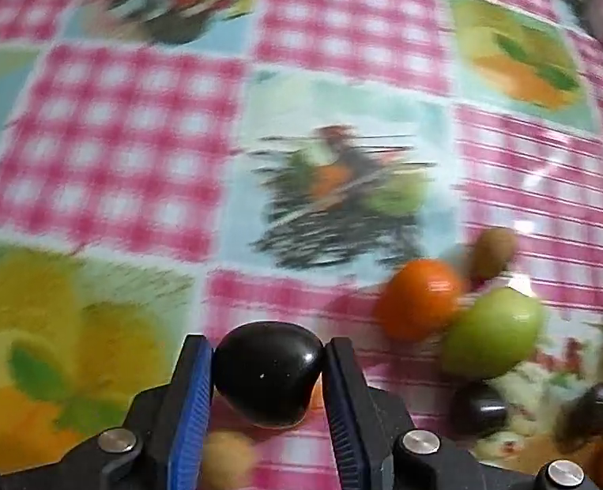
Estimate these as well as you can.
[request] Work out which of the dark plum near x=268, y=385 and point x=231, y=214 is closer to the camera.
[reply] The dark plum near x=268, y=385 is nearer the lens.
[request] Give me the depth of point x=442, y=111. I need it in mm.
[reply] 272mm.
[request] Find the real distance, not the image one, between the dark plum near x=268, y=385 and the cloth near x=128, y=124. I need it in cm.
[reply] Estimated: 17.5cm.
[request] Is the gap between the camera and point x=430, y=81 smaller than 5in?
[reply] No.
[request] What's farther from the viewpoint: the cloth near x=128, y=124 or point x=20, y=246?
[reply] My answer is the cloth near x=128, y=124.
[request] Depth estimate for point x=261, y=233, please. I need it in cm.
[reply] Estimated at 22.6cm.
